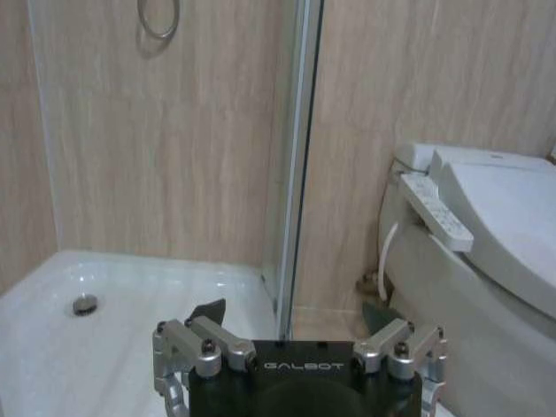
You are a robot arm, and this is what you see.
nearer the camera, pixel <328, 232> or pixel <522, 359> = Pixel <522, 359>.
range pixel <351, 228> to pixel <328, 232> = 9.4 centimetres.
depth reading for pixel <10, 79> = 87.1 centimetres.
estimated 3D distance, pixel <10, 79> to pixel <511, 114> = 173.3 centimetres.
